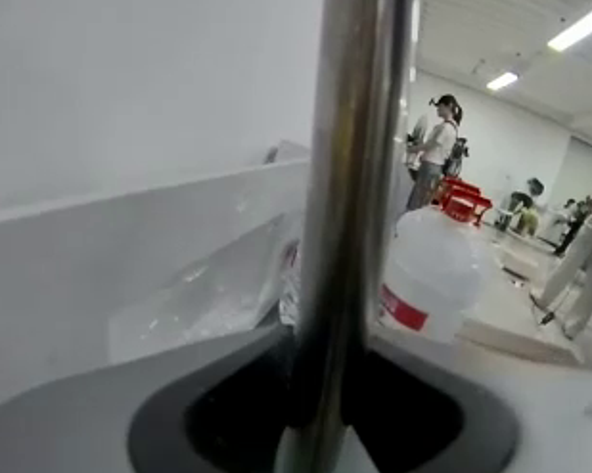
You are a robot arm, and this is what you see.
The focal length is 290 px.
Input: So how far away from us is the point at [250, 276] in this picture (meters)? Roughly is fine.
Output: 0.68m from the camera.
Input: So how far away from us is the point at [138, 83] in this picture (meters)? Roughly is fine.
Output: 0.37m from the camera.
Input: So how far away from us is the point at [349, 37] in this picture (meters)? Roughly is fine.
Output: 0.05m from the camera.
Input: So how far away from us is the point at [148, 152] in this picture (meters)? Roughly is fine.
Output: 0.46m from the camera.
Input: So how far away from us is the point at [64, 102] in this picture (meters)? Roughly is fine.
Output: 0.28m from the camera.
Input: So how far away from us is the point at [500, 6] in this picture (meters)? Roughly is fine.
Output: 2.16m from the camera.
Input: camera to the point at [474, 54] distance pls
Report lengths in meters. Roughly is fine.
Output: 3.59m, roughly.
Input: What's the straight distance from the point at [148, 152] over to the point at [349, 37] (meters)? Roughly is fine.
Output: Best guess: 0.50m.
